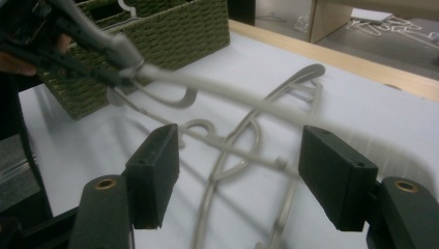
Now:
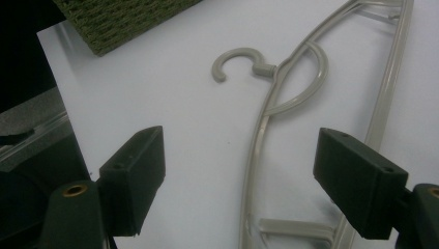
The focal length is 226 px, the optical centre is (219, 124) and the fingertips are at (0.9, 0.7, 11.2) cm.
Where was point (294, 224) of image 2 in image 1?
out of view
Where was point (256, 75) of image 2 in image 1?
[209, 143]
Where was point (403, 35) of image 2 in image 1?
[315, 111]
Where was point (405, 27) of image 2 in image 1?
[317, 104]
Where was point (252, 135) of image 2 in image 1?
[202, 196]
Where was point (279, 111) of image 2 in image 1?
[224, 176]
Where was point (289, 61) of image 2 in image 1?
[234, 133]
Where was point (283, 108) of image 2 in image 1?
[227, 173]
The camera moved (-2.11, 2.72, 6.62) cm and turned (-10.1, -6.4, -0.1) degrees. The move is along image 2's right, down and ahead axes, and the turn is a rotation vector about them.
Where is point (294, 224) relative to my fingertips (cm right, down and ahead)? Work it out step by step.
In image 1: out of view, so can't triangulate
Depth by eye ~ 16.1 cm
Right of the camera = (x - centre x) * depth / focal length = (294 - 219) * 16.1 / 226 = 5.3 cm
Down from the camera = (y - centre y) * depth / focal length = (224 - 124) * 16.1 / 226 = 7.1 cm
Offset = (right, down, depth) - fingertips = (5.3, 7.1, 16.1) - (0.9, 0.7, 11.2) = (4.4, 6.4, 4.9) cm
Between the fingers? no
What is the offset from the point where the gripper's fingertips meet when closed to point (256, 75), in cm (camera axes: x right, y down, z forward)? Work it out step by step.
In image 1: (209, 143)
Lens distortion: small
With the camera's turn undone = (209, 143) rotated by (10.1, 6.4, 0.1) degrees = (234, 103)
Disparity in y = 103 - 75 = 28 px
Pixels from centre = 103 - 124 = -21 px
Depth = (focal length * move down - pixels from centre * move ahead) / disparity = (226 * 2.72 - (-21) * 6.62) / 28 = (614.72 - (-139.02)) / 28 = 753.74 / 28 = 26.9 cm
Right of the camera = (x - centre x) * depth / focal length = (256 - 219) * 26.9 / 226 = 4.4 cm
Down from the camera = (y - centre y) * depth / focal length = (75 - 124) * 26.9 / 226 = -5.8 cm
Offset = (right, down, depth) - fingertips = (4.4, -5.8, 26.9) - (0.9, 0.7, 11.2) = (3.5, -6.5, 15.7) cm
Between the fingers? no
